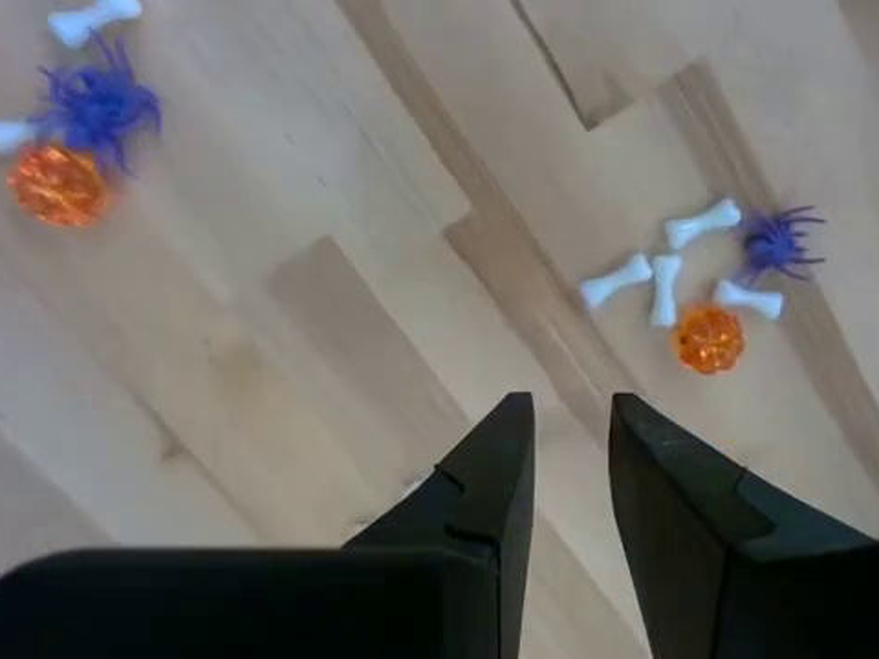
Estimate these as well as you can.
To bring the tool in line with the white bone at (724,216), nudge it right.
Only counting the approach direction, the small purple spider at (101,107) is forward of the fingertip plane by 8.7 cm.
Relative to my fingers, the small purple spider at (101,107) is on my left.
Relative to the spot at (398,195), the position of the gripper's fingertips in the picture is lower.
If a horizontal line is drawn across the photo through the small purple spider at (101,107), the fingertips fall below it.
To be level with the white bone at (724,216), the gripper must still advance 10.2 cm.
